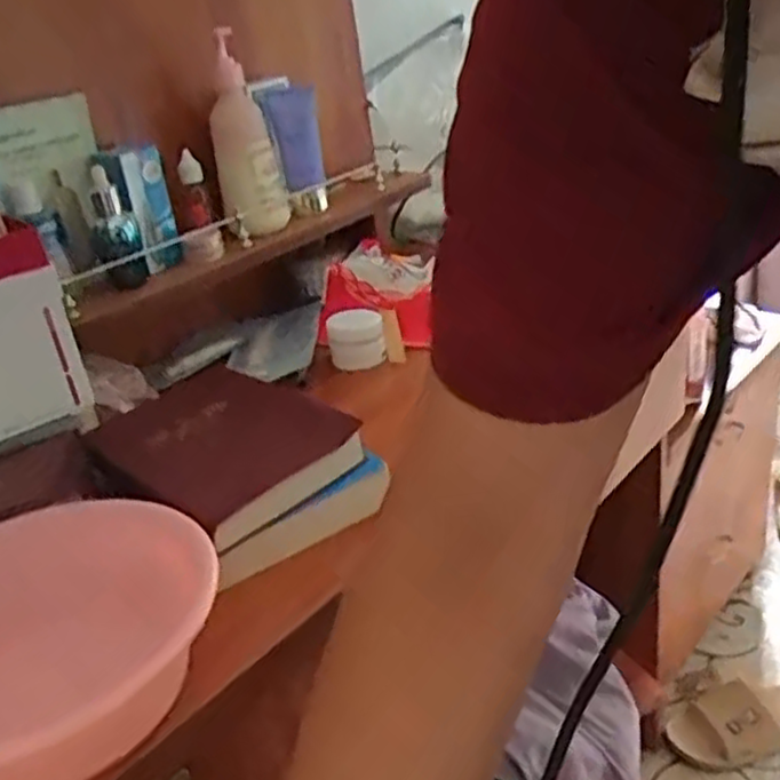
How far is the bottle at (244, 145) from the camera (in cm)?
86.0
